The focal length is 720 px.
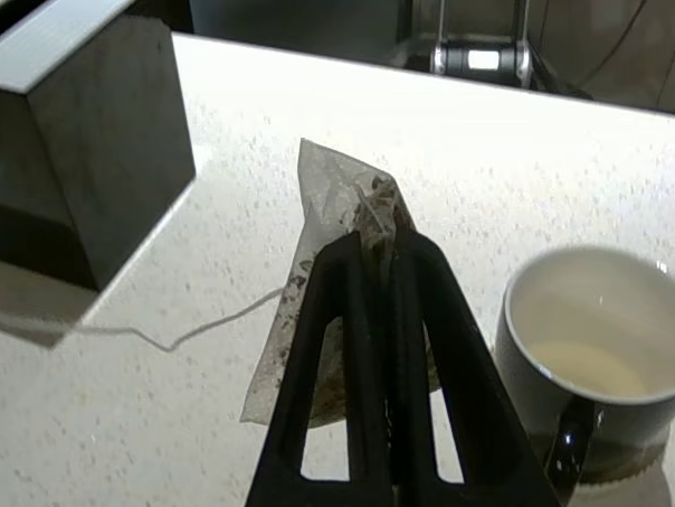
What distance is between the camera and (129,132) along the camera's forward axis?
0.442 metres

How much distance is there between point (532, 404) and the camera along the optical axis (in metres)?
0.321

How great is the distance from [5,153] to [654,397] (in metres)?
0.353

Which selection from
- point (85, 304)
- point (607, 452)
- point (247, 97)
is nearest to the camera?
point (607, 452)

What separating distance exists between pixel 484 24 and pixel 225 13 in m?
0.668

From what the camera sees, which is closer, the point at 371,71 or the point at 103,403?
the point at 103,403

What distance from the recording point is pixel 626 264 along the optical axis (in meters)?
0.341

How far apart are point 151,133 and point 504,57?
938 millimetres

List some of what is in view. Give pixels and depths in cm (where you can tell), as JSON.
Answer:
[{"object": "black tissue box", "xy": [26, 111], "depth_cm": 36.2}, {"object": "cup", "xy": [606, 346], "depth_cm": 33.8}, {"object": "tea bag", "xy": [333, 195]}]

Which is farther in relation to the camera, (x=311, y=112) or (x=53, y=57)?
(x=311, y=112)

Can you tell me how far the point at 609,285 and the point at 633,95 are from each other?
59.84 inches

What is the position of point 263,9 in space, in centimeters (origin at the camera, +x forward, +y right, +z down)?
(179.8, -19.3, -60.8)

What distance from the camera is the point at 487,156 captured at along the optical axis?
1.793ft

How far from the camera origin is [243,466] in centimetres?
37.8

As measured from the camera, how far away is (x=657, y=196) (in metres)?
0.508

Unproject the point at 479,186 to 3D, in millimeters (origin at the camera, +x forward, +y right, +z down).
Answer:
(523, 102, -47)

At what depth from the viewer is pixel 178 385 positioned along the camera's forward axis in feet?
1.361

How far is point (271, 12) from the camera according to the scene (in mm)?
1797
